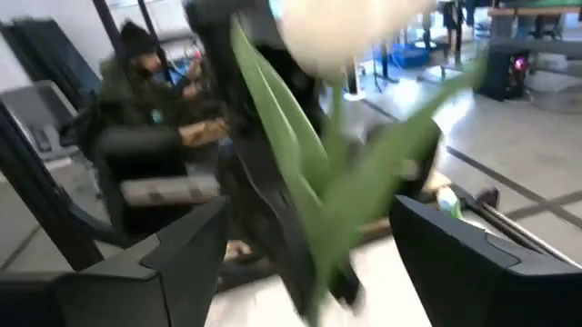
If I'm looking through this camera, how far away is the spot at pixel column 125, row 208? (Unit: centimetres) Roughly 15 centimetres from the viewpoint.
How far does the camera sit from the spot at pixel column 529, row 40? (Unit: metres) I'd estimate 2.83 metres.
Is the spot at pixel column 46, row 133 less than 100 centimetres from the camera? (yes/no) No.
